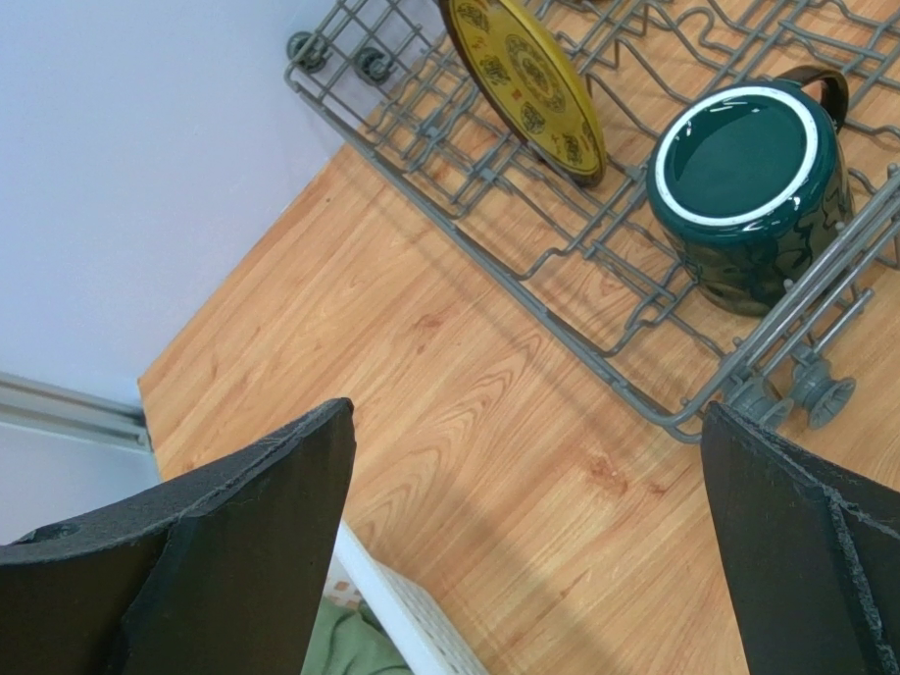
To blur out the mug at pixel (747,189) for privacy, which half of the image should I blur, left or right?
(A) right
(B) left
A
With pixel x increasing to the right, is the image centre's x minus the mug at pixel (747,189)'s x-coordinate negative or positive?
(A) positive
(B) negative
B
